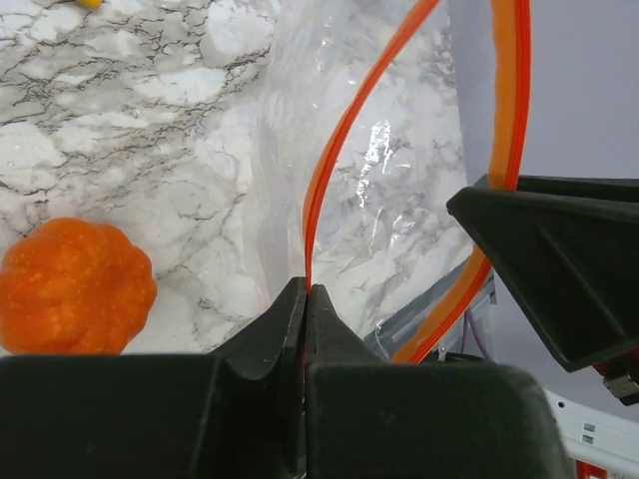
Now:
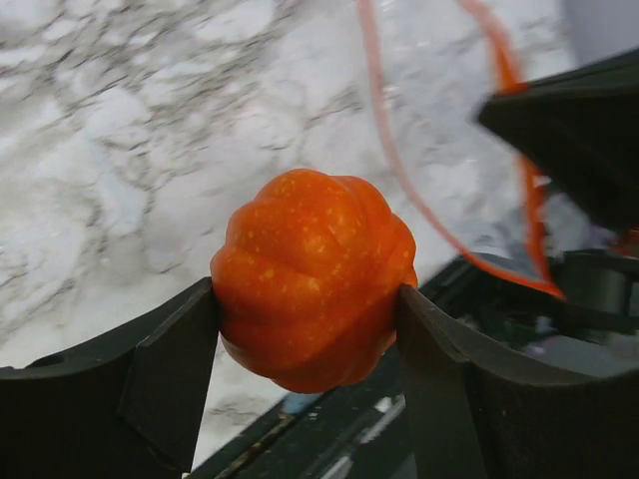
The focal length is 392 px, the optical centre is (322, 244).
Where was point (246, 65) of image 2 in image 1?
[183, 129]
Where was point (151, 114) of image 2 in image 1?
[63, 159]
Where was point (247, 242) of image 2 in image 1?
moved
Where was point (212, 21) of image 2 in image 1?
[156, 78]
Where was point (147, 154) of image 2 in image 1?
[47, 202]
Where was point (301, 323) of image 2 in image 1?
moved
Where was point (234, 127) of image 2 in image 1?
[157, 189]
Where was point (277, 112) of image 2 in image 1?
[206, 181]
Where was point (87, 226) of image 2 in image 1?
out of view
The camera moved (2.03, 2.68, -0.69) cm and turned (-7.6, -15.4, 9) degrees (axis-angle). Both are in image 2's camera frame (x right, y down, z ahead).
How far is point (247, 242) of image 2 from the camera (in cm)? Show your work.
Same point in image 1: it moved, so can't triangulate
Depth by eye ≈ 12.5 cm
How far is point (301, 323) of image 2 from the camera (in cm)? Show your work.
Same point in image 1: it moved, so can't triangulate
Depth by eye ≈ 12.0 cm
